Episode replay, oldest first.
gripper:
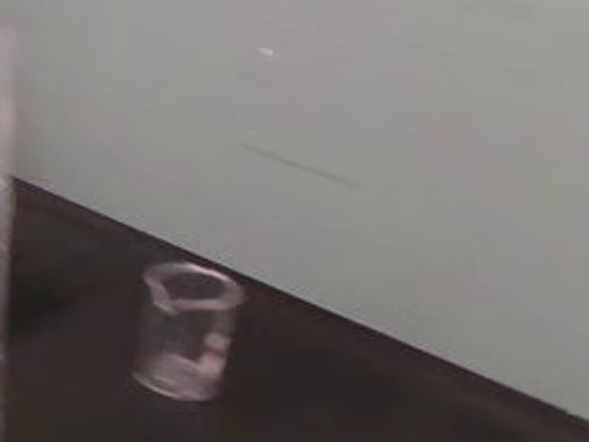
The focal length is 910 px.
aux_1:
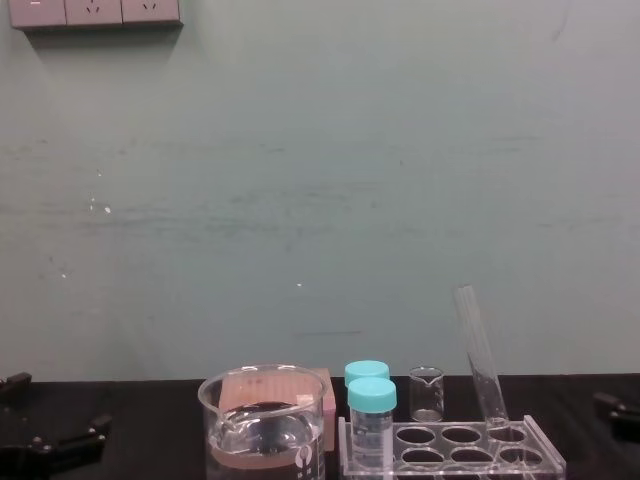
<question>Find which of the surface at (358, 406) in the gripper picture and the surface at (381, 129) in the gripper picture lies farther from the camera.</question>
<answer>The surface at (381, 129) in the gripper picture</answer>
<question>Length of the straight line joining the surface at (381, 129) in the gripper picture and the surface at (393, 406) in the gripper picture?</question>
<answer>37 cm</answer>
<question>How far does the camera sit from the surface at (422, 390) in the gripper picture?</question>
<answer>45 cm</answer>
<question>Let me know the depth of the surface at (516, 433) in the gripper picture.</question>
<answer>44 cm</answer>
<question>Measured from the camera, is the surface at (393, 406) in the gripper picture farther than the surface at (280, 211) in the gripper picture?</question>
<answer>No</answer>
